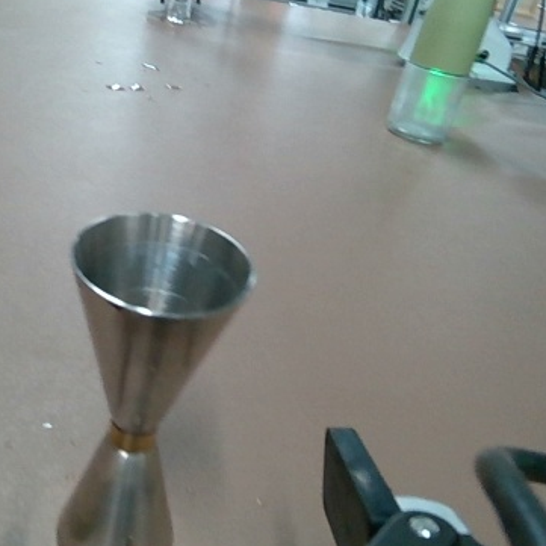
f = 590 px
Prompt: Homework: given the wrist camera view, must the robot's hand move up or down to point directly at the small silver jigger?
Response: Up

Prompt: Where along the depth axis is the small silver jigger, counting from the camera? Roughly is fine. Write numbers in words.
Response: One hundred seventy millimetres

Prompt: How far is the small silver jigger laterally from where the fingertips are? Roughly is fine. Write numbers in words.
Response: Right three millimetres

